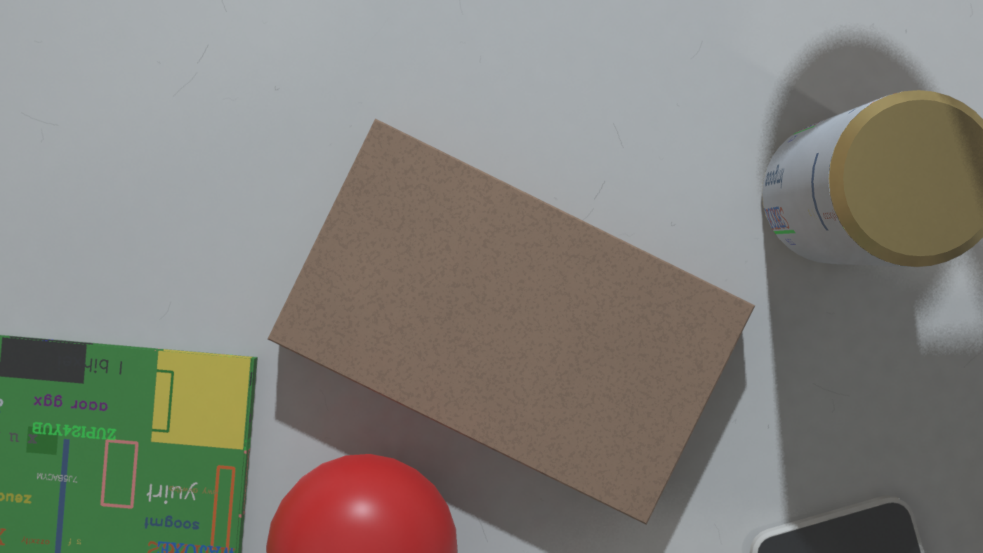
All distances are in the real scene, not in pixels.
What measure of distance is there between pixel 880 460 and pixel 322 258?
0.910 ft

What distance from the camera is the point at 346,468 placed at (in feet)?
1.733

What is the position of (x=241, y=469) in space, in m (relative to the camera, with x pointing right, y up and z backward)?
(-0.116, -0.089, -0.572)

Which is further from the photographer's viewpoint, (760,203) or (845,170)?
(760,203)

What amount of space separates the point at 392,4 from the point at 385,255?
0.122m

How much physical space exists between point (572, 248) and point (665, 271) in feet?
0.140

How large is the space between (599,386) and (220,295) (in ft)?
0.598

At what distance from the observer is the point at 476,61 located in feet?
1.895

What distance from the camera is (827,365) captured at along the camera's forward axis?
0.581m

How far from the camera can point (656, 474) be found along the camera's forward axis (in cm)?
54.9

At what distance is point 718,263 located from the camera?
58.0 cm

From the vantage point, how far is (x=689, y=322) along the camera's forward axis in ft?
1.796

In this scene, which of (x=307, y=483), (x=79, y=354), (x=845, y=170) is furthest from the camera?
(x=79, y=354)

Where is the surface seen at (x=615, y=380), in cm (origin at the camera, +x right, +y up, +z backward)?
(5.5, -4.6, -54.8)

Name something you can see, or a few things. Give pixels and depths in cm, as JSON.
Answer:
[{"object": "can", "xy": [881, 184], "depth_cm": 45.7}]

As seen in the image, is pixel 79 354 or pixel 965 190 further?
pixel 79 354

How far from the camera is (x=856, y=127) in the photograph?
45.8 centimetres

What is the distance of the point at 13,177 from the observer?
578mm
